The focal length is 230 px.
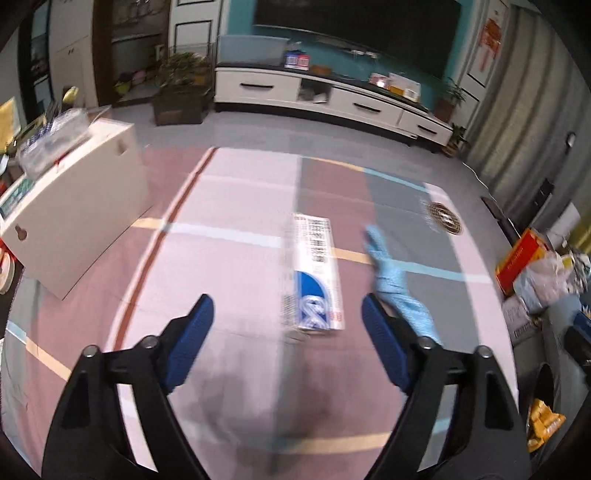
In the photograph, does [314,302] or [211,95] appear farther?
[211,95]

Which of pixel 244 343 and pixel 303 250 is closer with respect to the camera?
pixel 244 343

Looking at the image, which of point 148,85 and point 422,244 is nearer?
point 422,244

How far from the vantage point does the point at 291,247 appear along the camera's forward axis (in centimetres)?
23.9

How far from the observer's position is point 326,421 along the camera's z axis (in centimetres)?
14.6

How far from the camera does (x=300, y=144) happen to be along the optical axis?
1327mm

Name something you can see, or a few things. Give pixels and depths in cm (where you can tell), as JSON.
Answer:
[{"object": "crumpled light blue cloth", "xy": [397, 284], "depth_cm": 21.5}, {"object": "round drain cover", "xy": [445, 218], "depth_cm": 36.0}, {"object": "white box", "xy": [78, 218]}, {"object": "white TV cabinet", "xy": [325, 96], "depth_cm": 147.2}]

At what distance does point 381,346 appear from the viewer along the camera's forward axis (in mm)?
84

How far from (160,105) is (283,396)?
5.689 ft

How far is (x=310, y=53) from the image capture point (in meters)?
1.364

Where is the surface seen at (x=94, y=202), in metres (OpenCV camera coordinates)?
(-0.205, -0.039, 0.175)

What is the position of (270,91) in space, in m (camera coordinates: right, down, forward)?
(-0.118, -1.061, 1.391)

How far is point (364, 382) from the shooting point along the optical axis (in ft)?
0.565

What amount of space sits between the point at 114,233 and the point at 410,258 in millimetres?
386

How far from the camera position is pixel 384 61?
1347 millimetres

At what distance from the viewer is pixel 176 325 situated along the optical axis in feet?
0.258

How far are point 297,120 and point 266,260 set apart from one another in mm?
1651

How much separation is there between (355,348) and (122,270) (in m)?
0.259
